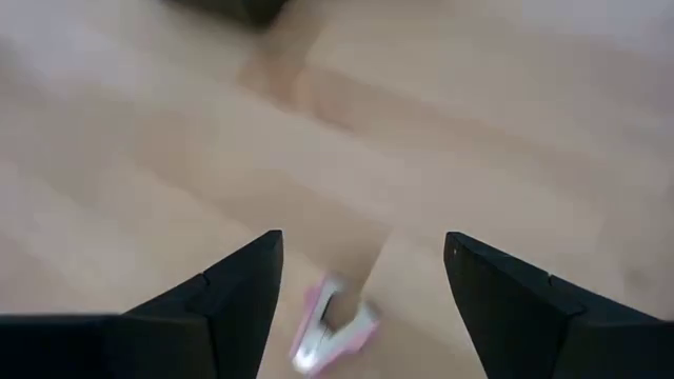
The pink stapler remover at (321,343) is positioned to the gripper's left.
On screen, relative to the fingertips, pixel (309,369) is lower.
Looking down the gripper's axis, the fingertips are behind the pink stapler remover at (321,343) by 2.3 inches.
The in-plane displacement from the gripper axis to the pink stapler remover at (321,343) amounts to 0.7 inches left and 3.9 inches down.
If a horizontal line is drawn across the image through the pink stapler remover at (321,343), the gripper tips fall above it.
